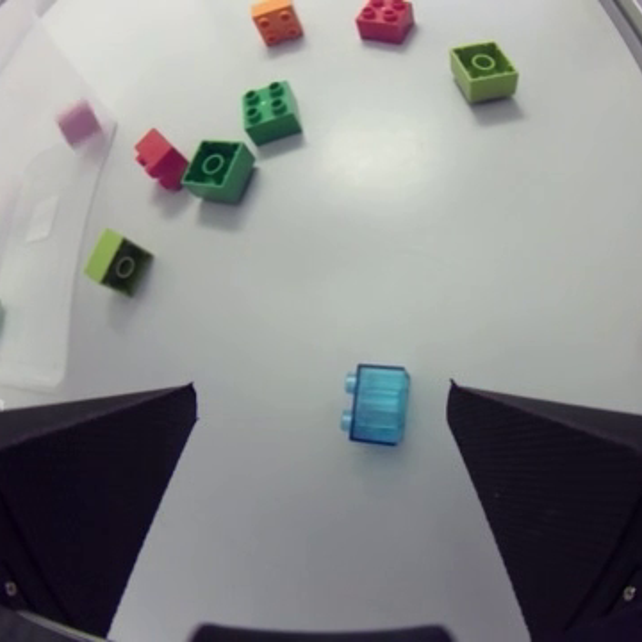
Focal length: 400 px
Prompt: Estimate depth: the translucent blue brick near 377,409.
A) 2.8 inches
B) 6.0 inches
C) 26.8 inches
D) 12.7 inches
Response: B

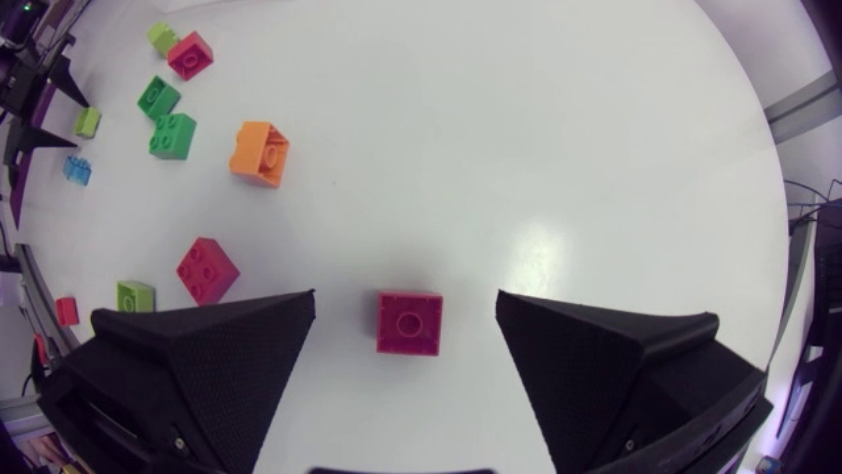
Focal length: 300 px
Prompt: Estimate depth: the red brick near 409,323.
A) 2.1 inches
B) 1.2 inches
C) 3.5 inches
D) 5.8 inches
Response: D

